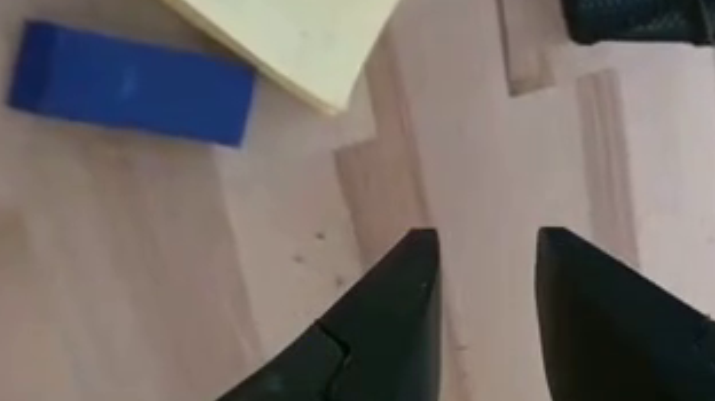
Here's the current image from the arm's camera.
I'm curious, is the blue eraser wider than 0.8 centimeters?
[A] Yes
[B] No
=> A
Move the blue eraser, not the camera: which way, horizontally, gets it centred in the image?
[A] right
[B] left
=> A
